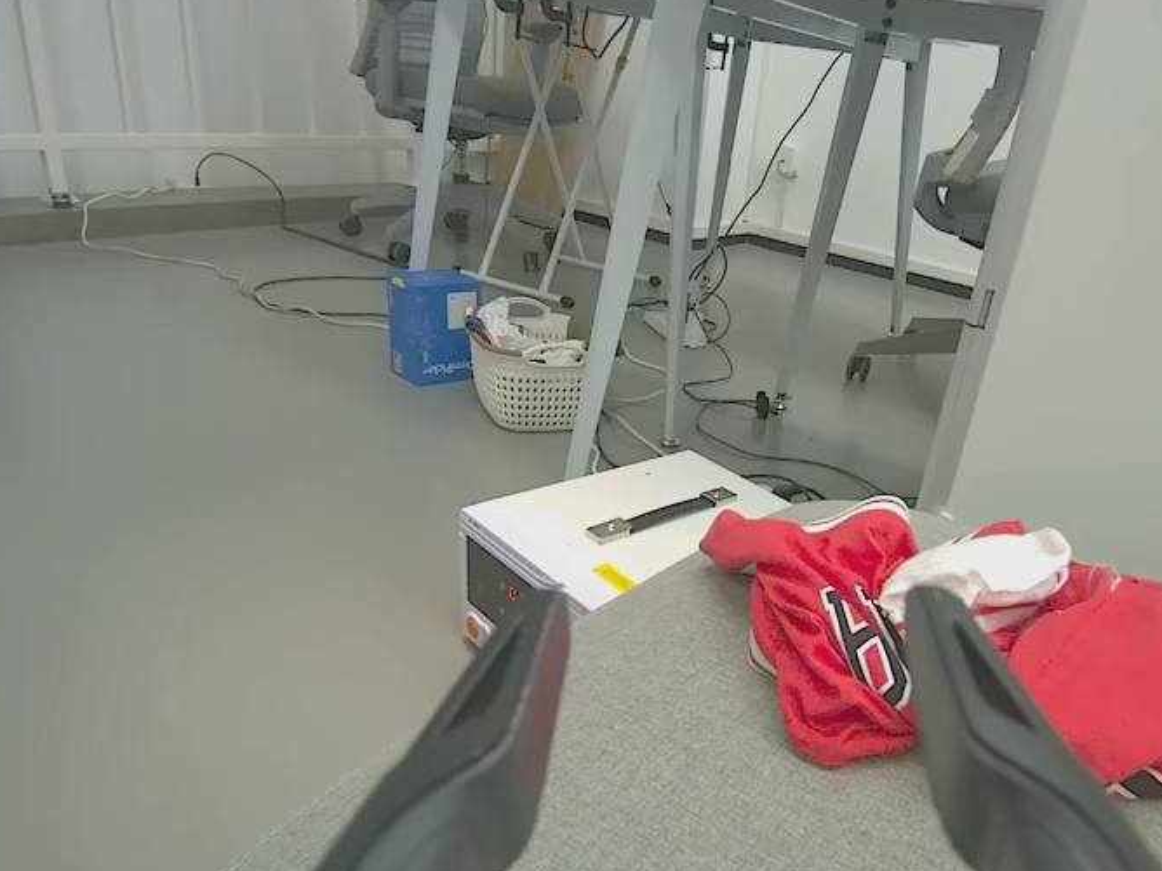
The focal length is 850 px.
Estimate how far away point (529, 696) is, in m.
0.089
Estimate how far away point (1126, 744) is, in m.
0.293
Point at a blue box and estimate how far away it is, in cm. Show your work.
Position in the image: (427, 294)
Opposite edges: (433, 270), (433, 383)
Apparent size = 383 − 270 = 113 px
Physical size ≈ 20.7 cm
Distance = focal length × physical size ÷ apparent size = 850 × 20.7 ÷ 113 = 155.7 cm
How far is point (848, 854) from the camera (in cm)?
29.3
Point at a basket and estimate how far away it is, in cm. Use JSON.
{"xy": [527, 390], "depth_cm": 145.2}
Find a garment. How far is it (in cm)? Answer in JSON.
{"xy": [820, 633], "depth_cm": 33.6}
